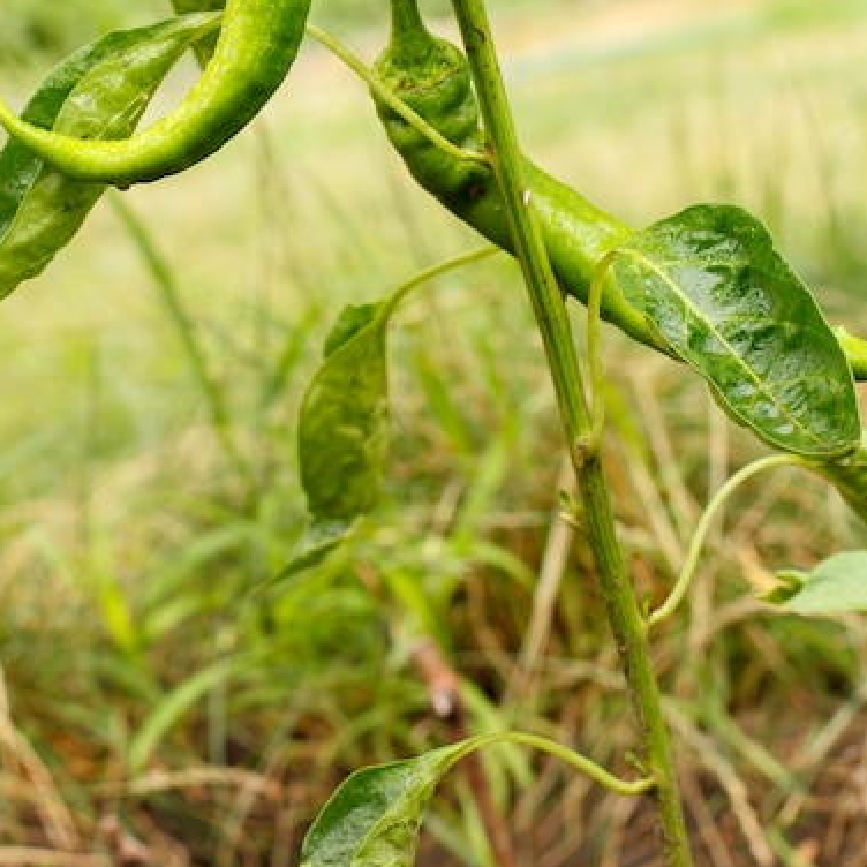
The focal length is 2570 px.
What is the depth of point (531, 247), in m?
0.527
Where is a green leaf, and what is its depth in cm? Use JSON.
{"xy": [743, 326], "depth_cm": 50.7}
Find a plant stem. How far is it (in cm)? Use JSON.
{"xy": [573, 423], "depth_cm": 53.8}
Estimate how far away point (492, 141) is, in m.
0.523
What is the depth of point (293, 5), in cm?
48.1
